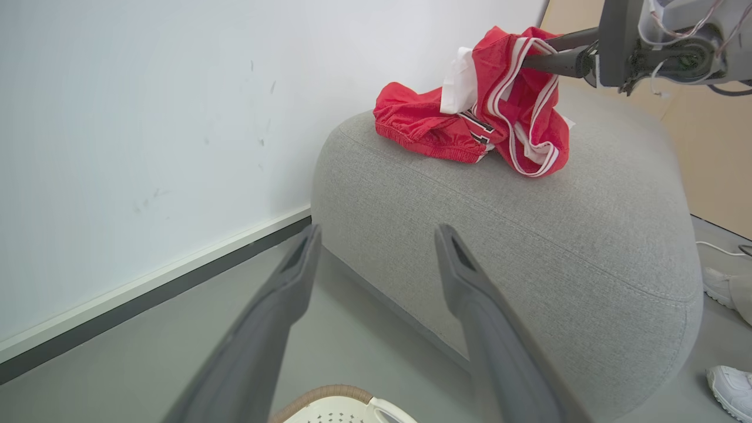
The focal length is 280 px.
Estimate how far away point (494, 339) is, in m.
0.067
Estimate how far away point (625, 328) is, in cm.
27.0
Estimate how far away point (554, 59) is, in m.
0.274
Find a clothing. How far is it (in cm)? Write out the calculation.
Position in the image: (510, 122)
Endpoints: (377, 99), (556, 102)
Size in the image = sqrt((556 - 377)**2 + (102 - 99)**2) = 179 px
Real size ~ 21.5 cm
Distance from the camera = focal length * real size / size in the image = 280 * 21.5 / 179 = 33.6 cm
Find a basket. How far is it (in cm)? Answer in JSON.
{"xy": [338, 403], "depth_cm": 31.3}
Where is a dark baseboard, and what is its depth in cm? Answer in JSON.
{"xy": [71, 338], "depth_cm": 39.1}
